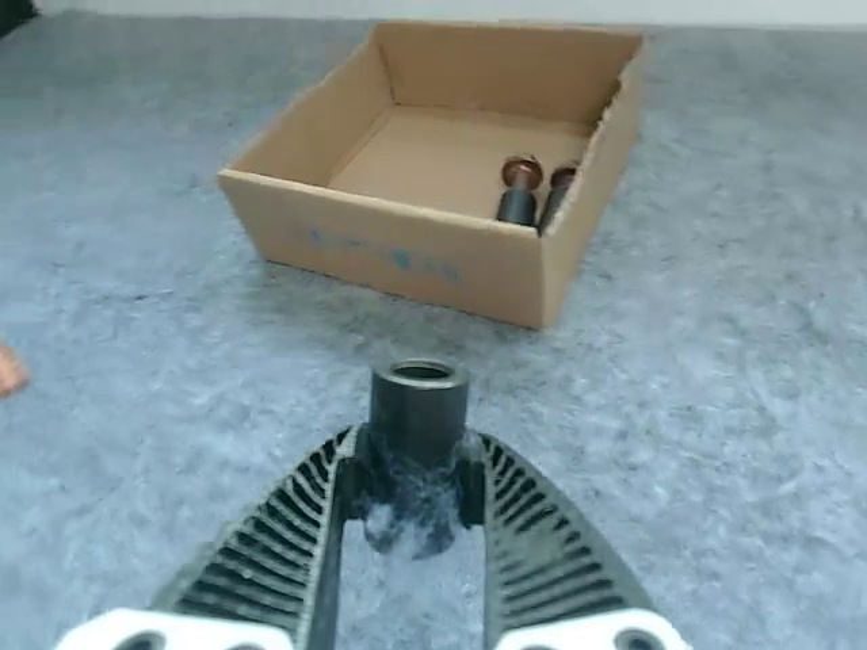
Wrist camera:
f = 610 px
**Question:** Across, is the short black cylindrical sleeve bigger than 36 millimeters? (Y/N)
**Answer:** N.

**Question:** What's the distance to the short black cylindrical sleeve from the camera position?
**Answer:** Roughly 106 millimeters.

